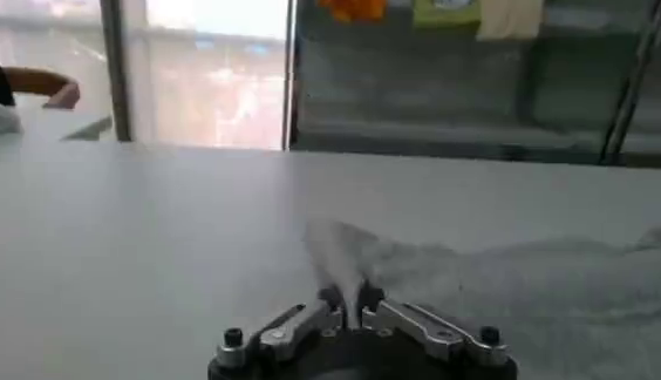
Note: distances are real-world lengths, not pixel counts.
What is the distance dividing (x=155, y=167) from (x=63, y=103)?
978 millimetres

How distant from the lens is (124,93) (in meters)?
1.609

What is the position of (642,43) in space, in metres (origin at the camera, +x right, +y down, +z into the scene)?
(0.857, -0.400, 1.074)

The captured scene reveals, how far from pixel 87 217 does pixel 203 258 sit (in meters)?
0.131

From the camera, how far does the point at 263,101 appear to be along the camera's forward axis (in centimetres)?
165.9

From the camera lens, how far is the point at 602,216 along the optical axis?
18.18 inches

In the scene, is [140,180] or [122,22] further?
[122,22]

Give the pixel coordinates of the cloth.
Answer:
(513, 286)

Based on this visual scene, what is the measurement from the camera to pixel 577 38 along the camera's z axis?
1.313 meters

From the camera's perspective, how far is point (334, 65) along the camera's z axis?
4.749ft

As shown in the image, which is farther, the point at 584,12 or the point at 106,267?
the point at 584,12

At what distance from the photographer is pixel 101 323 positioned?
0.223 m

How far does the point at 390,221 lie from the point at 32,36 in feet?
5.940

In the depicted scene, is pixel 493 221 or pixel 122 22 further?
pixel 122 22

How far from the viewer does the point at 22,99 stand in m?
1.536

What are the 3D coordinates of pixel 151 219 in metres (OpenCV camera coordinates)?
(-0.163, 0.027, 0.350)

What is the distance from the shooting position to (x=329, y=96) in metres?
1.484

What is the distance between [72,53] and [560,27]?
178.9cm
